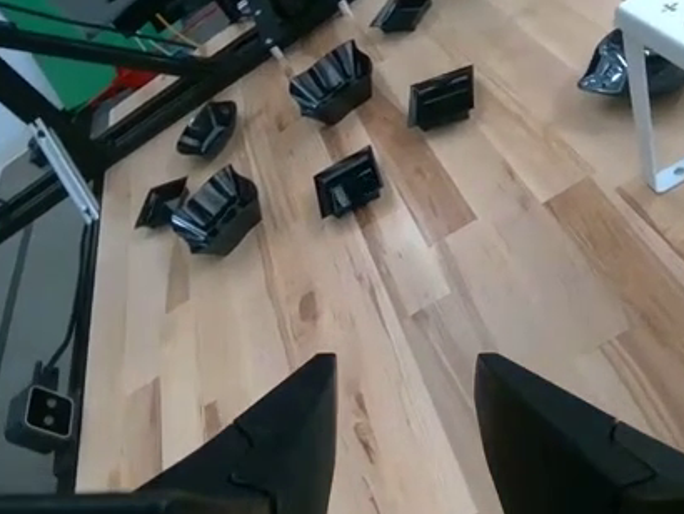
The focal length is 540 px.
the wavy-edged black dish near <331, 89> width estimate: 9 cm
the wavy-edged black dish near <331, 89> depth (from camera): 56 cm
